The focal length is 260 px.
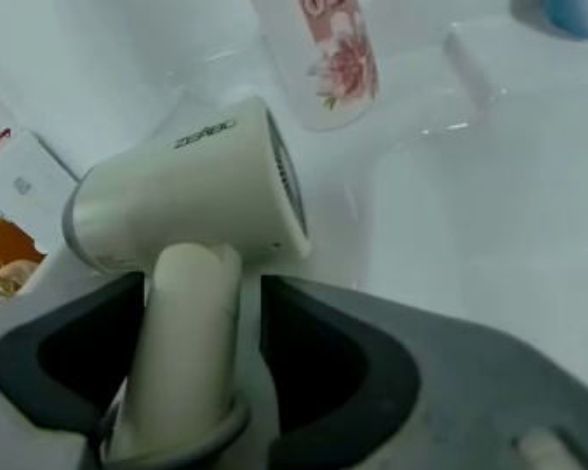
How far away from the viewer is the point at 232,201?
0.080 metres

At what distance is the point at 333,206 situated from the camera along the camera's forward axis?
0.147 metres

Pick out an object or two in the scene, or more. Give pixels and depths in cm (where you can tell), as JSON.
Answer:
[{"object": "dryer", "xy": [190, 187], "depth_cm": 7.8}, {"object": "cord", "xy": [169, 462]}]

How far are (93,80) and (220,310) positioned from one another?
19.32 inches

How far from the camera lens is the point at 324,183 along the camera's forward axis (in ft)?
0.512

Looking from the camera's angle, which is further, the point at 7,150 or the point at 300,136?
the point at 7,150

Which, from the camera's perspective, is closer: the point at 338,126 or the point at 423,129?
the point at 423,129

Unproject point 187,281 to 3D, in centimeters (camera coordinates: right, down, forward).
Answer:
(-3.3, 1.6, 8.1)

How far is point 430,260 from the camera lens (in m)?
0.116

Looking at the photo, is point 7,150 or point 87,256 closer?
point 87,256

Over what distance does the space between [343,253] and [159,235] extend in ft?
0.276

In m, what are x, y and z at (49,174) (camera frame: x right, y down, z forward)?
(-0.847, -0.160, 0.650)

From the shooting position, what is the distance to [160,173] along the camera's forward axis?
0.255ft

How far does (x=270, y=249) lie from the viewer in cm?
9.7

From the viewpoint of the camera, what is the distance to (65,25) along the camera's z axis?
215 millimetres

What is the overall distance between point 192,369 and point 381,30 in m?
0.244

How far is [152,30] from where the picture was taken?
8.76 inches
